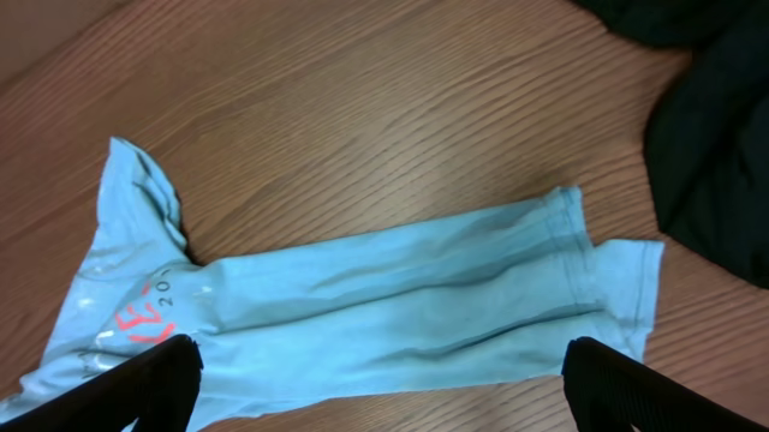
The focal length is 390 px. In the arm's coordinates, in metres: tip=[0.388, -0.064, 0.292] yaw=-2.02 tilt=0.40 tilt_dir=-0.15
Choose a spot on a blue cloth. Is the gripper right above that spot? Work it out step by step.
Blue cloth: pixel (441, 304)
Spot straight below the gripper: (419, 234)
Gap right in the picture ~ 0.023 m
Gap up in the picture ~ -0.070 m
Picture right, in the arm's axes = (cos(yaw), sin(yaw)) = (cos(-2.02), sin(-2.02)) = (-0.434, -0.901)
Picture up, in the arm's axes = (-sin(yaw), cos(yaw)) = (0.901, -0.434)
Move = gap right * picture right + gap up * picture up = 0.023 * (-0.434, -0.901) + (-0.070) * (0.901, -0.434) = (-0.073, 0.010) m
Target = tip + move = (0.388, -0.064) + (-0.073, 0.010) = (0.315, -0.054) m
Distance to move = sqrt((-0.073)**2 + 0.010**2) = 0.074 m
Lined up (within 0.02 m)? 0.074 >= 0.02, so no
